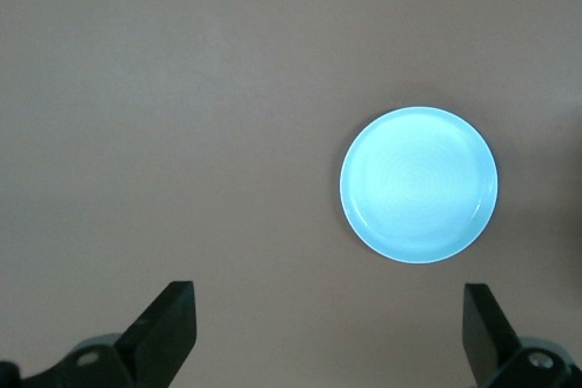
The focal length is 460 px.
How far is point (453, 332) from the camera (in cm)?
56.4
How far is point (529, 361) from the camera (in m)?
0.105
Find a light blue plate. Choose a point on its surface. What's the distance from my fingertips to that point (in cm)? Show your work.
Where the fingertips would meet: pixel (329, 309), depth: about 16.4 cm
Light blue plate: pixel (420, 172), depth: about 55.1 cm
Ahead = object depth - fingertip depth = 55.1 - 16.4 = 38.7 cm
Right of the fingertips: about 8.6 cm
Down from the fingertips: about -2.0 cm
Distance = sqrt(ahead^2 + right^2 + down^2) = sqrt(38.7^2 + 8.6^2 + (-2.0)^2) = 39.7 cm
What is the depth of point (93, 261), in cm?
55.9
